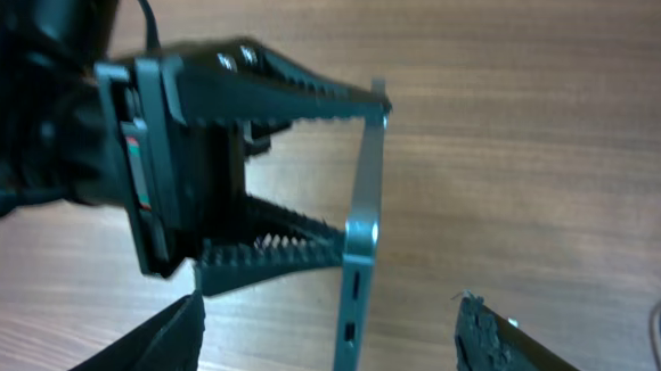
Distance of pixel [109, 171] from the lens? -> about 16 cm
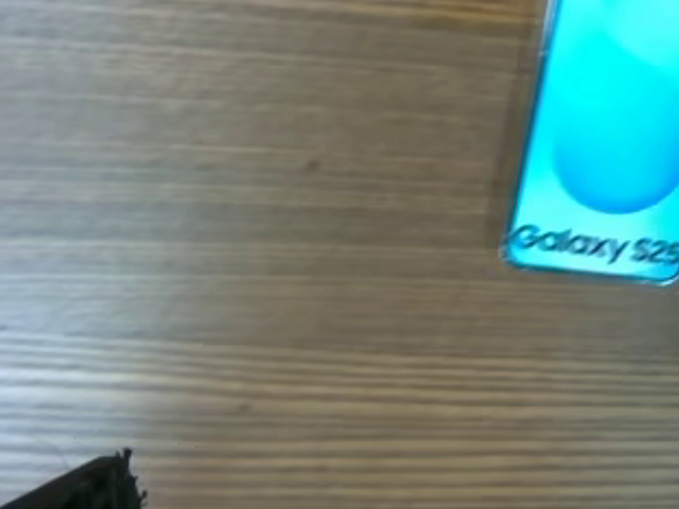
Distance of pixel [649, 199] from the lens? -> about 23 cm
